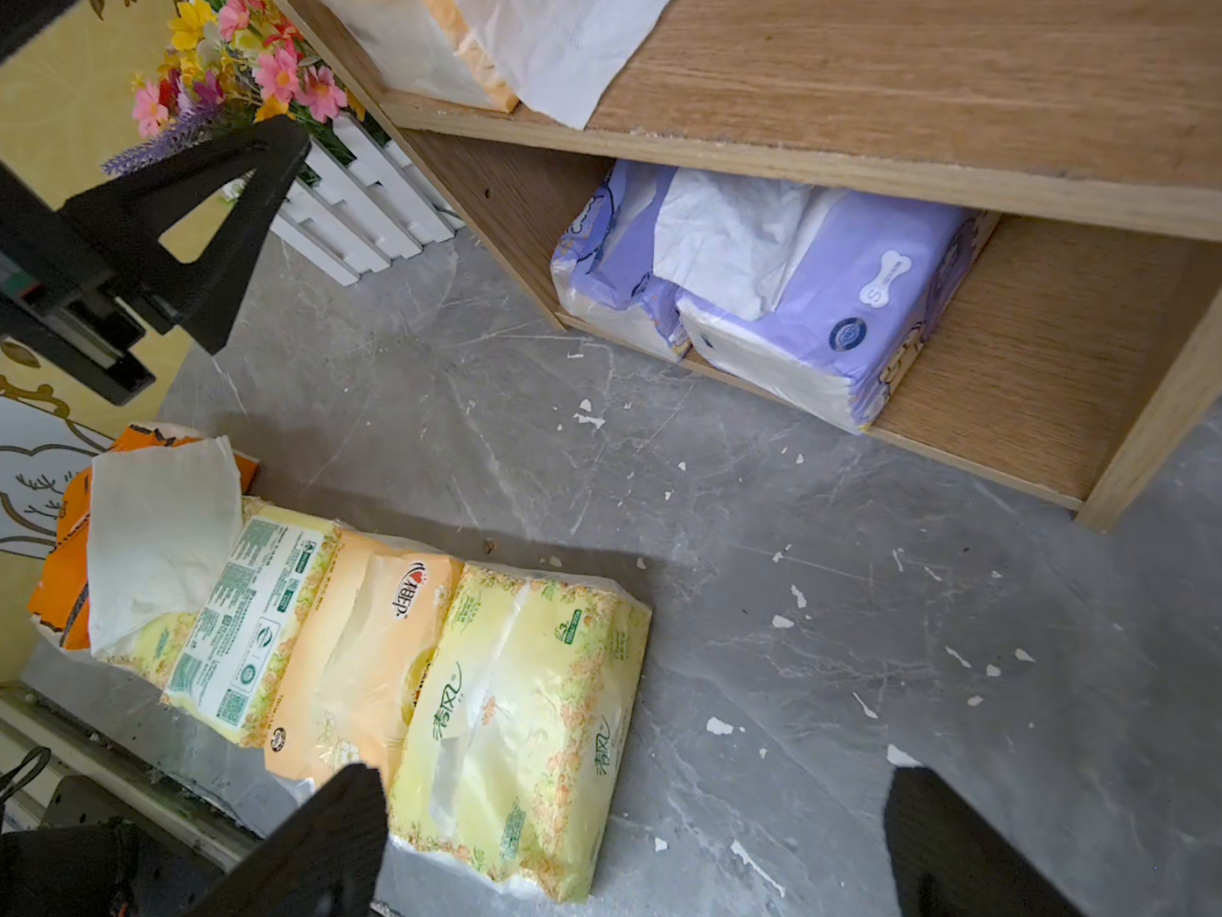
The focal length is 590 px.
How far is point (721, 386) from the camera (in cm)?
34.3
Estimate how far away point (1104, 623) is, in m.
0.233
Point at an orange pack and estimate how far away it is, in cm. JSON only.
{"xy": [60, 594], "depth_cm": 40.3}
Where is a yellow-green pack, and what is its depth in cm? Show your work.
Location: (528, 692)
Opposite edges: (418, 700), (622, 751)
Size in pixels = sqrt((622 - 418)**2 + (751 - 700)**2) = 210 px
Real size ~ 9.8 cm
Distance from the camera = focal length * real size / size in pixels = 590 * 9.8 / 210 = 27.5 cm
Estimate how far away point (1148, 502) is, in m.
0.242
